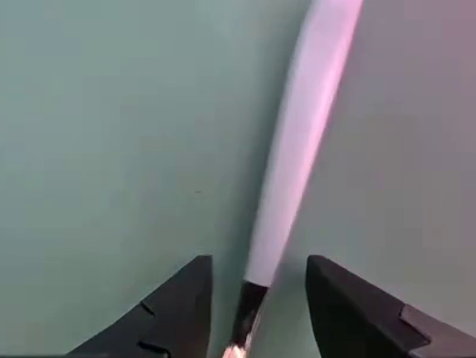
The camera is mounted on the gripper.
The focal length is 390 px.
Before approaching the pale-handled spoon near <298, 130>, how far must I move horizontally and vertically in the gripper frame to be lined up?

0.008 m to the right, then 0.040 m up

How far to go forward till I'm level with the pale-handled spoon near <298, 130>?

0.012 m

